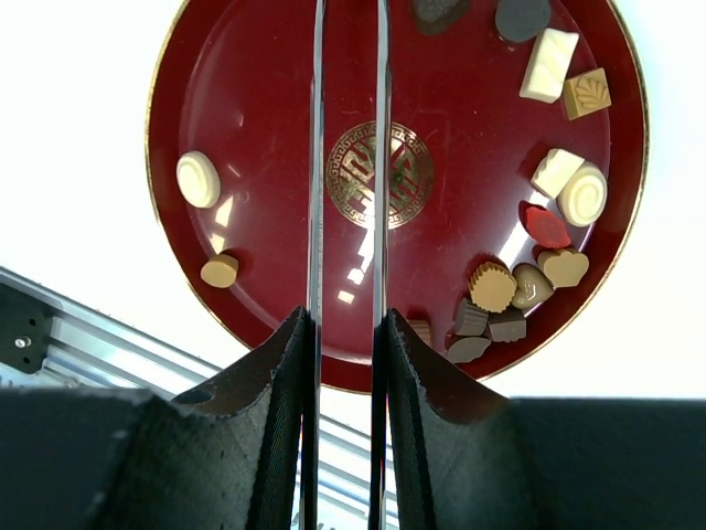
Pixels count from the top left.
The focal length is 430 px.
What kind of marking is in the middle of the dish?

It has a round gold emblem with a geometric, maze-like border.

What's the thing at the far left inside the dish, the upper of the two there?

A round cream-coloured piece with a swirl, like a white chocolate

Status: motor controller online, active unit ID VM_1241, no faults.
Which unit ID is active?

VM_1241

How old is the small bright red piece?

I can't tell its age from a photo.

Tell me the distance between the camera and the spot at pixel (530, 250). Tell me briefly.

11 inches, roughly.

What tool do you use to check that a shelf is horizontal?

A spirit level

